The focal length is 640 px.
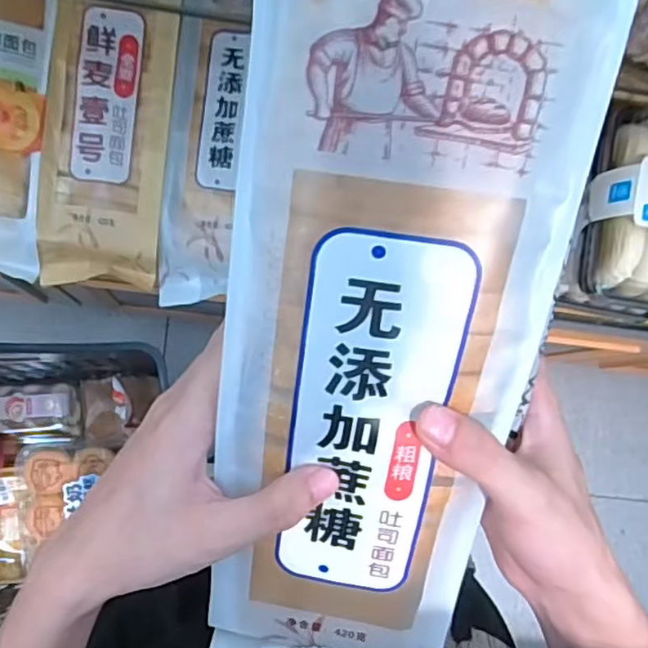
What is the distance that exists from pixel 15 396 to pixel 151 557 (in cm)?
84.8

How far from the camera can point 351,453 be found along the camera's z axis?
0.804 feet

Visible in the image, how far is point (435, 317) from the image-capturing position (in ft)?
0.756

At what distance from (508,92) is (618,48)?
0.035m

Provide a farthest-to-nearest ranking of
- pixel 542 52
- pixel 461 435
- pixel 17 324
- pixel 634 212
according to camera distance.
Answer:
pixel 17 324 > pixel 634 212 > pixel 461 435 > pixel 542 52

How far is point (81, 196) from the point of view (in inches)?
24.92

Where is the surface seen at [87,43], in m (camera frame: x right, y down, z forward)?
(-0.228, -0.261, 0.655)

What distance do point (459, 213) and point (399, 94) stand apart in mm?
42

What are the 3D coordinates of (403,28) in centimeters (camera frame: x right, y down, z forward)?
(2.3, -8.6, 21.3)

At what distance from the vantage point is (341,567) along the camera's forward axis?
0.266 meters

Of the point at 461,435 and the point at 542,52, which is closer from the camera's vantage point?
the point at 542,52

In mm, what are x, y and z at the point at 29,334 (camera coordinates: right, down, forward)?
(-611, 29, 1307)

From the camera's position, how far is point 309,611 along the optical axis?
0.927 ft

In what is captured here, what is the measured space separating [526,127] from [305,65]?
0.072 m

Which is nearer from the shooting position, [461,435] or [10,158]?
[461,435]

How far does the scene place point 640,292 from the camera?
0.715 m

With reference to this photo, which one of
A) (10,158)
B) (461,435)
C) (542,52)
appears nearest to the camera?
(542,52)

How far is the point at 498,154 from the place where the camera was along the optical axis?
21.8 cm

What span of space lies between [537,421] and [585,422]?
1210 mm

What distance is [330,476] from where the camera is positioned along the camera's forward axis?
24.7 cm

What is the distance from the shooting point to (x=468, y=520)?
0.262m

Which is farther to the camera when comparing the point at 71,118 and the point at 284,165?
the point at 71,118
